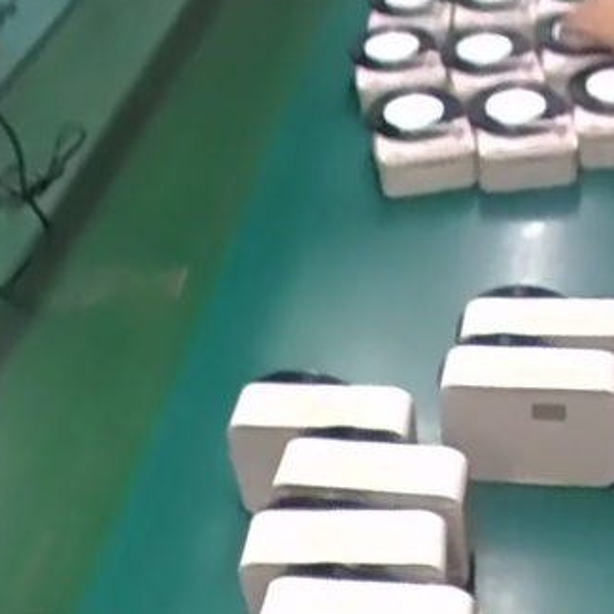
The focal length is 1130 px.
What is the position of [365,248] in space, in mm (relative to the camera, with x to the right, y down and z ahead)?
(65, -64, 1245)

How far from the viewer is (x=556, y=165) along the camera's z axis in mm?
1125

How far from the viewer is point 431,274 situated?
1232mm

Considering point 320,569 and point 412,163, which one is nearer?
point 320,569

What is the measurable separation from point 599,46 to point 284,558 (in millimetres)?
725

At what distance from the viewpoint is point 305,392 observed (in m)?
0.770

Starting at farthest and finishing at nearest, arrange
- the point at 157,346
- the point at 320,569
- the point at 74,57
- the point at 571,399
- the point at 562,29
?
the point at 74,57, the point at 562,29, the point at 157,346, the point at 571,399, the point at 320,569

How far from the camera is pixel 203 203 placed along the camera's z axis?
131.5 centimetres

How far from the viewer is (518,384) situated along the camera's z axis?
2.523 ft

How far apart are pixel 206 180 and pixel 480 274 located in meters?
0.333

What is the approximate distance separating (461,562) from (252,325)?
2.238ft

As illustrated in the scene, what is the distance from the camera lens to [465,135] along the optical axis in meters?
1.112

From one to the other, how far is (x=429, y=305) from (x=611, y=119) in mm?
293

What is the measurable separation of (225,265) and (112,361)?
0.306 m

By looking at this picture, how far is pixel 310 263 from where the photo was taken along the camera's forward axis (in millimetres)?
1291

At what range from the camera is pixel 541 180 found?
3.735 ft

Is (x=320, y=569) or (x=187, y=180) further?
(x=187, y=180)

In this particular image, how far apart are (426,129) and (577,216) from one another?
0.576ft

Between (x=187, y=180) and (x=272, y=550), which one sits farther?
(x=187, y=180)

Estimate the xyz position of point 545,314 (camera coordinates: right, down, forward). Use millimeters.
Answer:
(170, 5, 799)

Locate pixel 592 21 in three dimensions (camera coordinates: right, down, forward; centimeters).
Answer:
(30.5, -30.6, 120.1)

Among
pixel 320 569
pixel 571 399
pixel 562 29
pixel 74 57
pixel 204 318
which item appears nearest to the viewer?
pixel 320 569

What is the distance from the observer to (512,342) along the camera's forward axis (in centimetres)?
79.4
